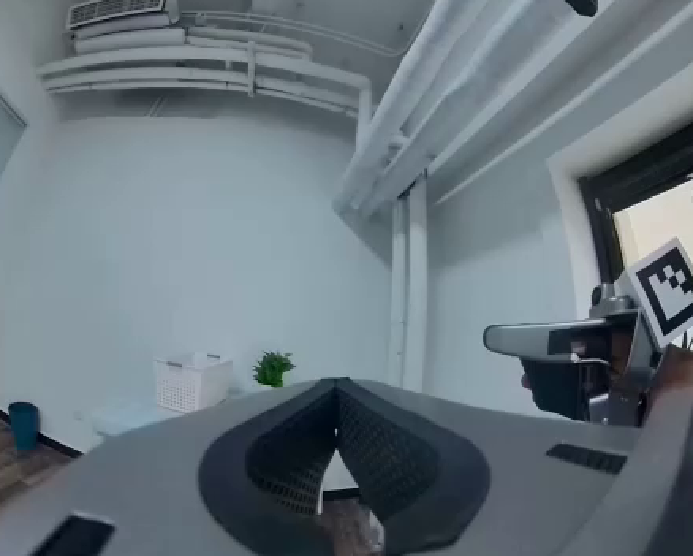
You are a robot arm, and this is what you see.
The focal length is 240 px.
Question: Report the depth value at the spot at pixel (318,278). [meters] Number only.
Answer: 1.56

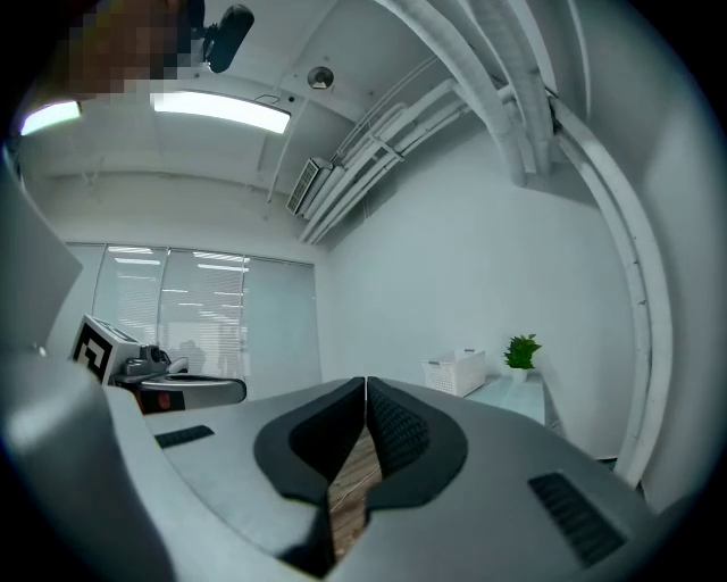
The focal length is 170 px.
Question: Report the depth value at the spot at pixel (492,269). [meters] Number only.
Answer: 1.03

